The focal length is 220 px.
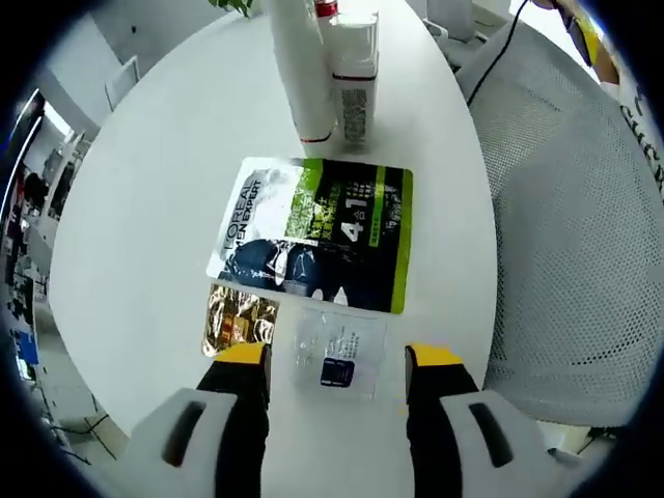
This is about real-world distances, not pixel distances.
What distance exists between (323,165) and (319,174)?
1.0 cm

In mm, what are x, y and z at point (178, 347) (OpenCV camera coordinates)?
(-147, 91, 149)

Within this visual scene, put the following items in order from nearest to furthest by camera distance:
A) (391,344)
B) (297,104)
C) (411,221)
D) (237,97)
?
(297,104), (391,344), (411,221), (237,97)

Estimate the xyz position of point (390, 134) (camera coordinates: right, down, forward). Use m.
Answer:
(0.052, -0.112, 0.191)

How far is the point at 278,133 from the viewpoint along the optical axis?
0.200 m

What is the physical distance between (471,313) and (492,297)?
0.025 meters

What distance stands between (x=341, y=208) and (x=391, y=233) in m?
0.043

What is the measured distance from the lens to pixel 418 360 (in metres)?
0.082

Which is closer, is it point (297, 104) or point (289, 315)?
point (297, 104)

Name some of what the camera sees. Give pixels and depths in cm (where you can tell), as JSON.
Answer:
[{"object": "big black-and-green mask pouch", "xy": [316, 232], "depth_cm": 16.4}, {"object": "clear sample packet", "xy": [337, 353]}, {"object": "gold sachet", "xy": [240, 321], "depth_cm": 15.4}]

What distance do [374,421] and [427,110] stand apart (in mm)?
308

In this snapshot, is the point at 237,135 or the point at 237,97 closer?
the point at 237,135

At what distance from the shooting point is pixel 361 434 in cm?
12.4

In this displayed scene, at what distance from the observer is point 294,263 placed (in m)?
0.160

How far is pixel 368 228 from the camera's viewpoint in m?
0.163

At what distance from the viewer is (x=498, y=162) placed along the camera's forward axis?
0.599 feet

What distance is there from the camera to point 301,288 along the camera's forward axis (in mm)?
155

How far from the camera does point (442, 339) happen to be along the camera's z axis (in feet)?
0.462
